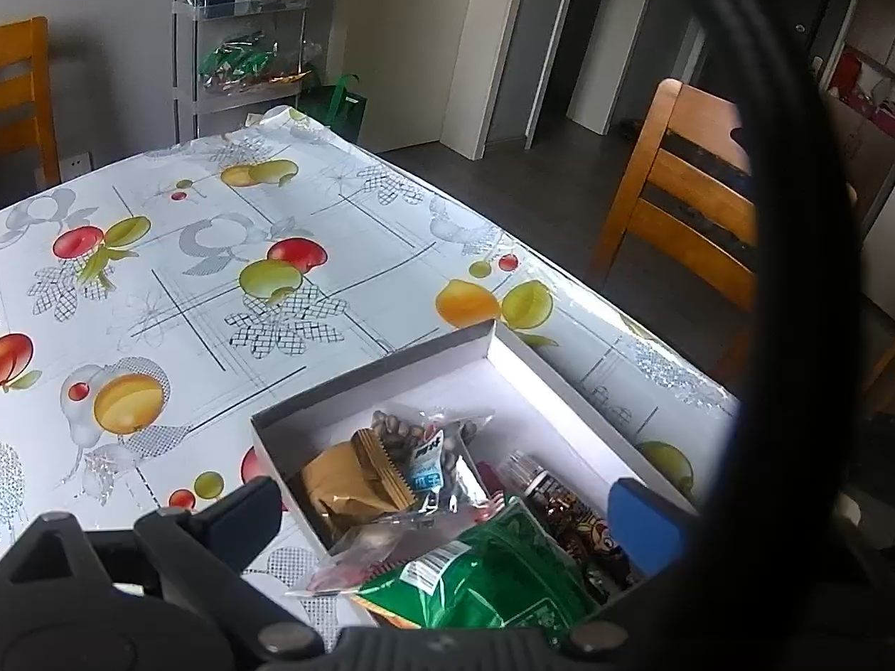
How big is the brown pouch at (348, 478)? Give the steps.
True size: about 4.6 cm
Opposite edges: (330, 447), (374, 520)
Size in pixels = sqrt((374 - 330)^2 + (520 - 447)^2) = 85 px
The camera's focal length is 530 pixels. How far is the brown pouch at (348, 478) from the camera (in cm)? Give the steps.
Distance from the camera = focal length * true size / size in pixels = 530 * 4.6 / 85 = 28.7 cm
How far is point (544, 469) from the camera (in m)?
0.320
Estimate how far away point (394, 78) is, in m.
1.986
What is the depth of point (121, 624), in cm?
5.4
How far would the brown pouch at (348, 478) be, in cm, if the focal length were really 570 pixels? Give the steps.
Distance from the camera = focal length * true size / size in pixels = 570 * 4.6 / 85 = 30.8 cm
